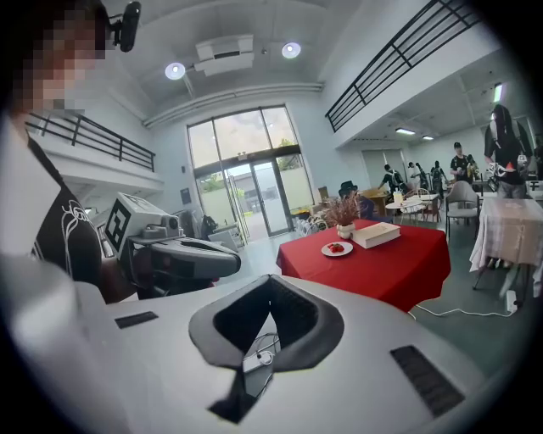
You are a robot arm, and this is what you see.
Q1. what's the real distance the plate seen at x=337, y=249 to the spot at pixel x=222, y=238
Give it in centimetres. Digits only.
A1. 306

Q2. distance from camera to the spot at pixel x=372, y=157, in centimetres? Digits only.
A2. 384

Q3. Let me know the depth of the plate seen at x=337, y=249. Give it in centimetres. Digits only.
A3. 55

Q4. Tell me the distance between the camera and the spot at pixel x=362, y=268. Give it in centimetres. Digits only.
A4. 38

